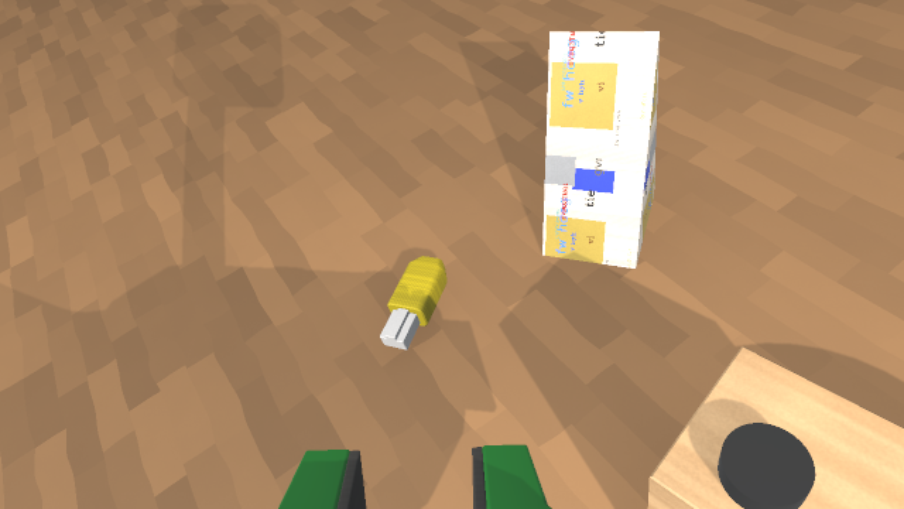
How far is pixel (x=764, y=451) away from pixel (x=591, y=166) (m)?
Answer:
0.149
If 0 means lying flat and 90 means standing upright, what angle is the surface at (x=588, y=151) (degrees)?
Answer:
62
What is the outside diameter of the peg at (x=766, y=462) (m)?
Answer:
0.018
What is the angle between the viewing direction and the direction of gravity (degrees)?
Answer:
43
